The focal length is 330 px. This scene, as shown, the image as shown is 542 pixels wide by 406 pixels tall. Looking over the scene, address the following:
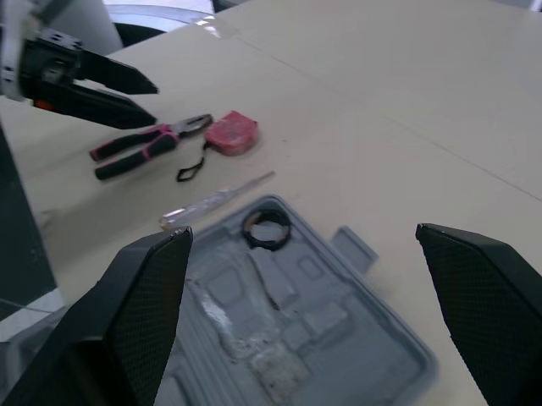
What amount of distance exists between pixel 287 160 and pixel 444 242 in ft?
0.998

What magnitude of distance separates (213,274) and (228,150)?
16.7 cm

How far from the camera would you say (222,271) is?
0.286 metres

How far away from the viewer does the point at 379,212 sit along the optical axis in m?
0.317

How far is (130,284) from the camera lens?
0.210ft

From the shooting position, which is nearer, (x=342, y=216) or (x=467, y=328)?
(x=467, y=328)

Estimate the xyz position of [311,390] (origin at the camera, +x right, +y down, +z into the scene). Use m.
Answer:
(0.026, 0.120, 0.215)

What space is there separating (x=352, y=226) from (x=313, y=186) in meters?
0.065

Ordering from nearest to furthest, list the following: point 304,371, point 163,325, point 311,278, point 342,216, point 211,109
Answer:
1. point 163,325
2. point 304,371
3. point 311,278
4. point 342,216
5. point 211,109

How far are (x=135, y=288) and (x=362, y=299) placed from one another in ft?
0.705

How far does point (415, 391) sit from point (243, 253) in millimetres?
165

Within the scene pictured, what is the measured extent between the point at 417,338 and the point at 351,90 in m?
0.343

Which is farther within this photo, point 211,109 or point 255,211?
point 211,109

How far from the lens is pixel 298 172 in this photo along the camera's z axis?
37.0 centimetres

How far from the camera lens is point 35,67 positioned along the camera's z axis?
10.26 inches

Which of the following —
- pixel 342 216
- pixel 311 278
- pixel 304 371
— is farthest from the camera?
pixel 342 216

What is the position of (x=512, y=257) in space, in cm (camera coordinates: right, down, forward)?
(5.1, 1.1, 7.0)

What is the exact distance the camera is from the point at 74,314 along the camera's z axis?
59 mm

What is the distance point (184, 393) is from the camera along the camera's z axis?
22.5 cm

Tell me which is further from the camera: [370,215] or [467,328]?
[370,215]

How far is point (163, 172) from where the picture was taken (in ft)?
1.294

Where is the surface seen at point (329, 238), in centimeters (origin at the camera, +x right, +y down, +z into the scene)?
(5.3, 3.0, 30.8)

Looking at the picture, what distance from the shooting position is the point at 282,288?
0.262 m
